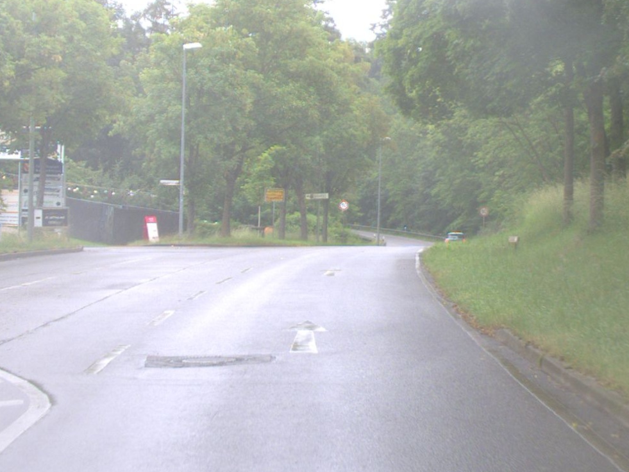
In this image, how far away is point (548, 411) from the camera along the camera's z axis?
49.4ft

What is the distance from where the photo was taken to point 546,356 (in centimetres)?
1841

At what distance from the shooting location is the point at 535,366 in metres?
19.1

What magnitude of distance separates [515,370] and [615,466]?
20.2 ft

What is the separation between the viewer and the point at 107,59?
66593 millimetres

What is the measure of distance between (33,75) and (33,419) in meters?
36.7

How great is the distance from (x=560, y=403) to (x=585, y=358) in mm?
1627

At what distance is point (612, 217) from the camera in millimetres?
42055

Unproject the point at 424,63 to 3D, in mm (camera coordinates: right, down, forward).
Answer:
(3052, -4749, 60902)

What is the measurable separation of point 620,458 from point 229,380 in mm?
5689

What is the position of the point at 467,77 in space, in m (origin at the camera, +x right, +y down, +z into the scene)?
(4.16, -4.26, 59.51)

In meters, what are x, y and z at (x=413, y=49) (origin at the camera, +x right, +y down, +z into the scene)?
(2.69, -5.07, 59.99)

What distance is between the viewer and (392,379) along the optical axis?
17.7 meters

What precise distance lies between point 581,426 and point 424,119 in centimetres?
4831

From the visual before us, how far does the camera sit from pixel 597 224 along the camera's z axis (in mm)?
42706

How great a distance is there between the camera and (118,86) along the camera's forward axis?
223ft

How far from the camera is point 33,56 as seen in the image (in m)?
57.9
